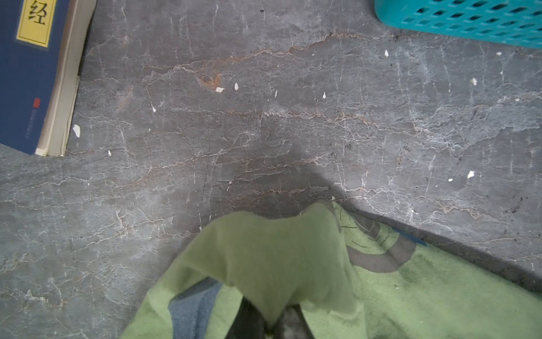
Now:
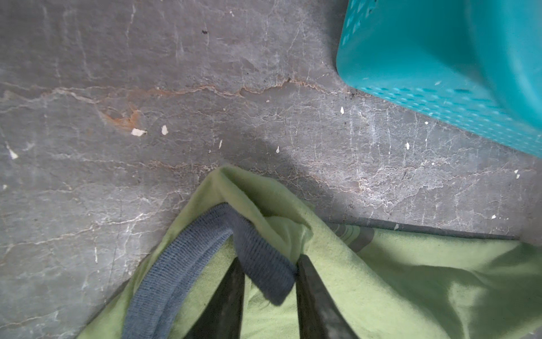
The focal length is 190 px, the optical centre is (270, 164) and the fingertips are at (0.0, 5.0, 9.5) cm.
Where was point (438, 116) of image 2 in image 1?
[514, 42]
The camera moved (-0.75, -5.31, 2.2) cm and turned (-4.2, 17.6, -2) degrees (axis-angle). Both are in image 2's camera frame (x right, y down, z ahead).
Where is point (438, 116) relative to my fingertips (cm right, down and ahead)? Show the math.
Same point in image 1: (514, 42)
Lens distortion: small, but non-square pixels can throw off triangulation
Estimated depth ≈ 14.3 cm
Right of the camera ≈ 12.7 cm
Down from the camera ≈ -3.4 cm
From the fingertips = (right, down, depth) - fingertips = (12.7, -3.4, 14.3) - (0.0, 5.0, 9.5) = (12.7, -8.4, 4.8) cm
If I closed now, would that point be between the fingertips? no
